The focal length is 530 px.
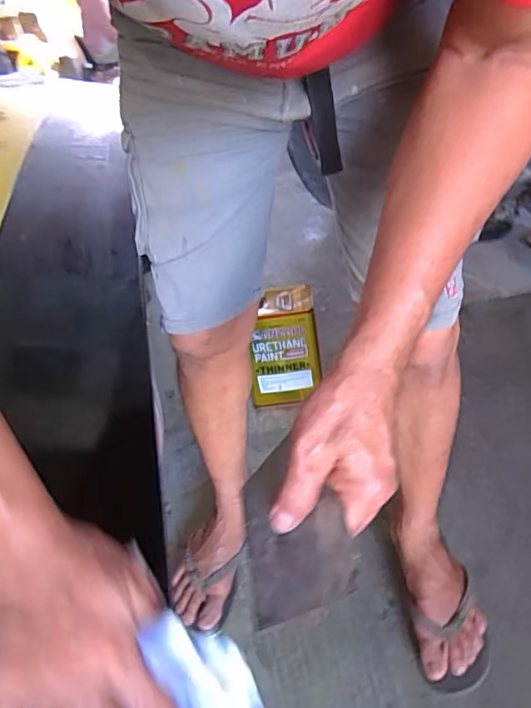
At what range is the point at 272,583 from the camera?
355 millimetres

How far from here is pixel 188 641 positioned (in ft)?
1.081

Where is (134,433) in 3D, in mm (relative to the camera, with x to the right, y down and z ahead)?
(-223, 135, 913)

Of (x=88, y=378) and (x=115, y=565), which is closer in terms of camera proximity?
(x=115, y=565)

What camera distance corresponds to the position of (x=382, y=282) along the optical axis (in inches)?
13.75

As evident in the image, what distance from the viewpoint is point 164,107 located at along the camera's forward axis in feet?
1.800

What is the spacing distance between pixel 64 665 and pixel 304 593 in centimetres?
14.6

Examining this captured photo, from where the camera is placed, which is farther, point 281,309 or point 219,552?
point 281,309

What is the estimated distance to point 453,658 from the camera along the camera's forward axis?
0.723 metres

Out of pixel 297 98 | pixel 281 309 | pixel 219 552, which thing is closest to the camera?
pixel 297 98

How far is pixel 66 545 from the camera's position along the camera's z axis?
1.137 ft

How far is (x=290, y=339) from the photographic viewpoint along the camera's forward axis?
1126 millimetres

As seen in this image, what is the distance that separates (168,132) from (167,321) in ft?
0.685

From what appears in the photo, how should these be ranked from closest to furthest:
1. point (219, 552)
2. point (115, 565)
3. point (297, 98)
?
1. point (115, 565)
2. point (297, 98)
3. point (219, 552)

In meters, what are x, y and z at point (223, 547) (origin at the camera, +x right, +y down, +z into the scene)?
(-0.069, 0.321, 0.883)

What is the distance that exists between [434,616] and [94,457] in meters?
0.566

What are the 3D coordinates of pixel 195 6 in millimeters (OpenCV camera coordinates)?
(-34, -169, 257)

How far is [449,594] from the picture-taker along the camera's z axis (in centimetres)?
76.1

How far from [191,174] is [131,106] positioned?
94 millimetres

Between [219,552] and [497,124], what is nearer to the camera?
[497,124]

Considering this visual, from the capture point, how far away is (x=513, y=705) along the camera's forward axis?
686 millimetres

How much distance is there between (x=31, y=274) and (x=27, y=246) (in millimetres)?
69

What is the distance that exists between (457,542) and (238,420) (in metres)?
0.421
